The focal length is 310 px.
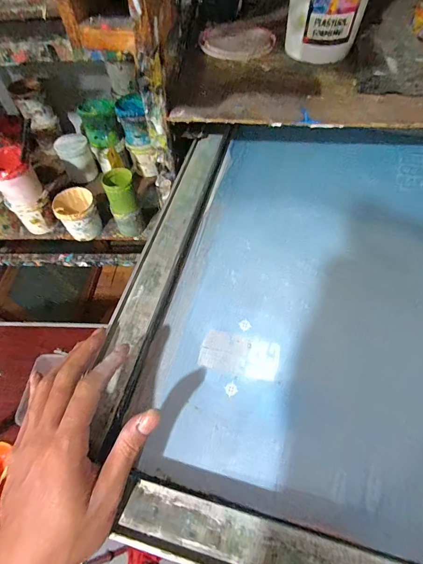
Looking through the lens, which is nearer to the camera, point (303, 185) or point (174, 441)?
point (174, 441)

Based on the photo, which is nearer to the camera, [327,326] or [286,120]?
[327,326]

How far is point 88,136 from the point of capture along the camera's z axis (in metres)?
1.082

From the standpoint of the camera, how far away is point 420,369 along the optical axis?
305 mm

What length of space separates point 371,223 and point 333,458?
298 mm

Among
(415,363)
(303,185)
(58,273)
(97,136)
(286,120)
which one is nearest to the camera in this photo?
(415,363)

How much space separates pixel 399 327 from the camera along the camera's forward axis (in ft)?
1.078

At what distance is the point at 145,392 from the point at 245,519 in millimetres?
135

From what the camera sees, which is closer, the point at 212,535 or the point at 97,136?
the point at 212,535

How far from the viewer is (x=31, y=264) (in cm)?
104.7

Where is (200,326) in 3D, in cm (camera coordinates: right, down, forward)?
(-1.2, 4.8, 33.6)

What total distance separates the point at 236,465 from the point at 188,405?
6.6 cm

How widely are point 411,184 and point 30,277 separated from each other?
128.3cm

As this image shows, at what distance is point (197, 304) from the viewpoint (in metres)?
0.351

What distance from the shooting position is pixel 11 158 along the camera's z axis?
949 millimetres

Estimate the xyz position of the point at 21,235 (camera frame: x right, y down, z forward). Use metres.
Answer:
(-0.650, -0.161, 1.059)

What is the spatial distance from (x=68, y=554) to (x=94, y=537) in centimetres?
1.7

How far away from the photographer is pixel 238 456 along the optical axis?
0.895 feet

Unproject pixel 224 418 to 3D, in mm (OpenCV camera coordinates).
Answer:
(12, 128, 290)

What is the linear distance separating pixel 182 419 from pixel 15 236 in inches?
40.98

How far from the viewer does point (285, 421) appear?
11.30 inches

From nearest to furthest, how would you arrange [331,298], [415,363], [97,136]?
[415,363] < [331,298] < [97,136]

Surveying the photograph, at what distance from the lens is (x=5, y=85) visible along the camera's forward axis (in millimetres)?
1242
